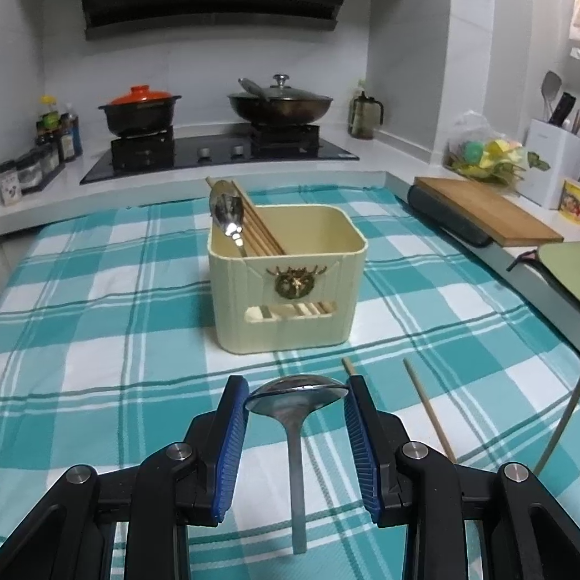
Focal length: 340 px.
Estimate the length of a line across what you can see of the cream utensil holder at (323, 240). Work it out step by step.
True span ≈ 15.2 cm
Edges: (211, 283), (363, 269)
Apparent span = sqrt((363 - 211)^2 + (283 - 269)^2) = 153 px
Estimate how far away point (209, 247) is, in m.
0.322
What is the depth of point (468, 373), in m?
0.367
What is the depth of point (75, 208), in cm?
64.0
